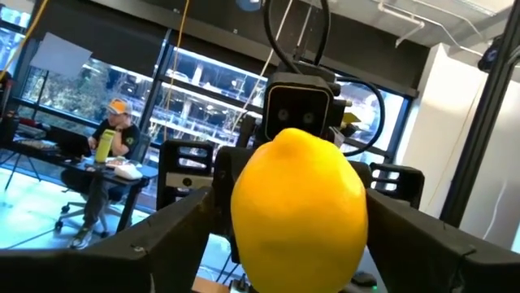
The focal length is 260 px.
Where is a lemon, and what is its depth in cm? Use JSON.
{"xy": [298, 203], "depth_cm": 8.5}
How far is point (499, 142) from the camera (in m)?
2.946
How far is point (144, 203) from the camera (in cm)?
305.3
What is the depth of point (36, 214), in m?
2.269
